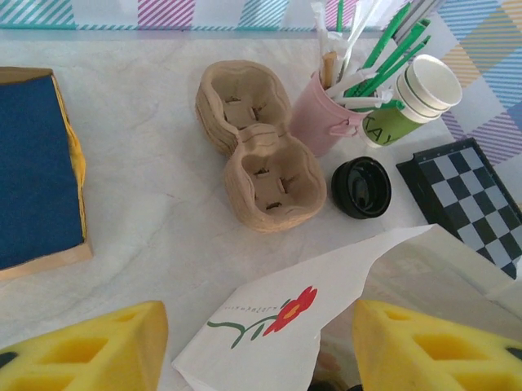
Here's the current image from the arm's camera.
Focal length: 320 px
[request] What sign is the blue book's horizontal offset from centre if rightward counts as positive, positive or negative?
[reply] negative
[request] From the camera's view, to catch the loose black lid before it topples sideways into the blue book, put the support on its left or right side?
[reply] left
